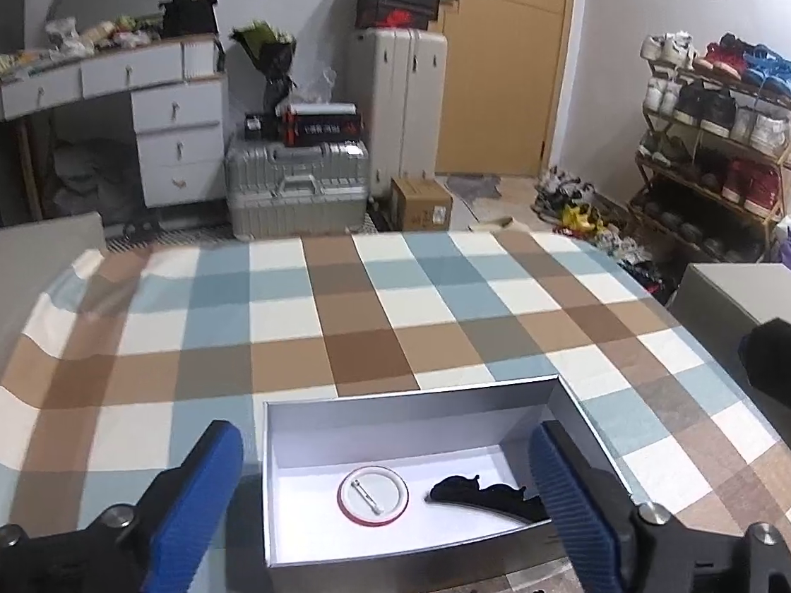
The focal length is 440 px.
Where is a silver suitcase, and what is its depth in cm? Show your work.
Pixel: (284, 190)
Edges: (227, 189), (369, 189)
Apparent span = 369 − 227 = 142 px
True span ≈ 47.4 cm
Depth = focal length × true span / apparent span = 440 × 47.4 / 142 = 146.9 cm
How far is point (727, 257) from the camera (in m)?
1.14
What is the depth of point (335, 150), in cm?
132.9
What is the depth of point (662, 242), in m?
1.48
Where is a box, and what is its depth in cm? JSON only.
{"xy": [421, 203], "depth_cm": 146.1}
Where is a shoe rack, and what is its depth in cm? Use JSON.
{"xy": [660, 127], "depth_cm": 143.1}
